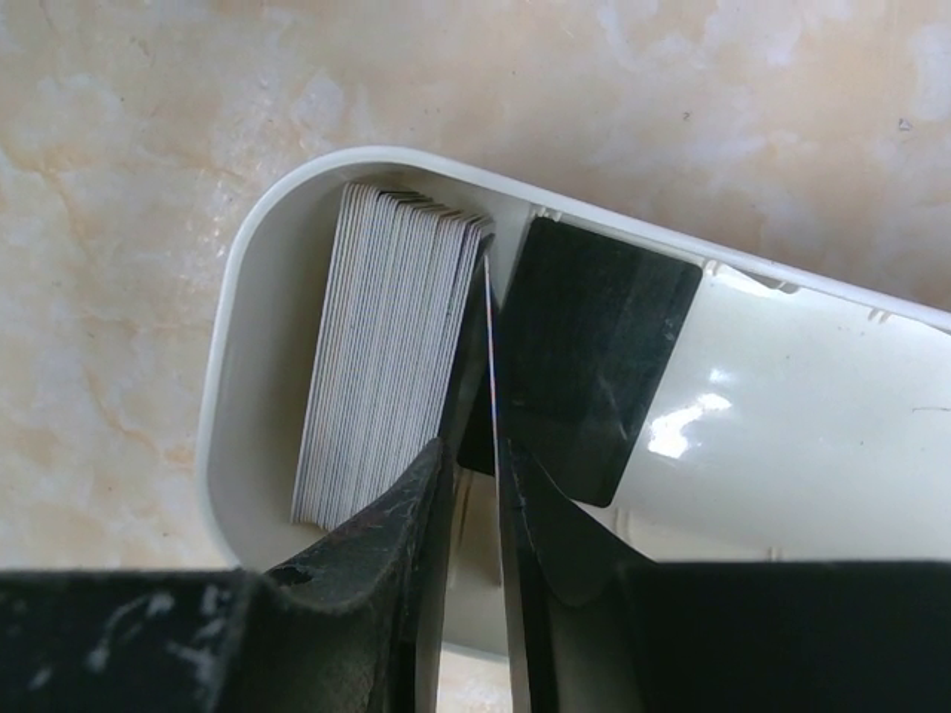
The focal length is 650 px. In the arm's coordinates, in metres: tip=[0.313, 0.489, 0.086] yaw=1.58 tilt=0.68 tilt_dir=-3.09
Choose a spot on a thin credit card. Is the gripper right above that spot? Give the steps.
Thin credit card: pixel (488, 349)
Going straight down, the gripper lands at: (487, 388)
Error right in the image ≈ 0.002 m
Error up in the image ≈ 0.019 m
Image right, in the arm's axes = (cos(yaw), sin(yaw)) = (cos(1.58), sin(1.58)) = (-0.009, 1.000)
Image up, in the arm's axes = (-sin(yaw), cos(yaw)) = (-1.000, -0.009)
Move = error right × image right + error up × image up = 0.002 × (-0.009, 1.000) + 0.019 × (-1.000, -0.009) = (-0.019, 0.002) m
Goal = tip + move = (0.313, 0.489) + (-0.019, 0.002) = (0.294, 0.491) m
Distance to move = √((-0.019)² + 0.002²) = 0.019 m
Lined up (within 0.02 m)? 0.019 < 0.02, so yes
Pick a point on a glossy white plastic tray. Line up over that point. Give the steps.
Glossy white plastic tray: pixel (844, 416)
Going straight down, the gripper lands at: (487, 388)
Error right in the image ≈ 0.117 m
Error up in the image ≈ -0.008 m
Image right, in the arm's axes = (cos(yaw), sin(yaw)) = (cos(1.58), sin(1.58)) = (-0.009, 1.000)
Image up, in the arm's axes = (-sin(yaw), cos(yaw)) = (-1.000, -0.009)
Move = error right × image right + error up × image up = 0.117 × (-0.009, 1.000) + (-0.008) × (-1.000, -0.009) = (0.007, 0.117) m
Goal = tip + move = (0.313, 0.489) + (0.007, 0.117) = (0.320, 0.606) m
Distance to move = √(0.007² + 0.117²) = 0.117 m
Already lined up (within 0.02 m)? 0.117 ≥ 0.02, so no
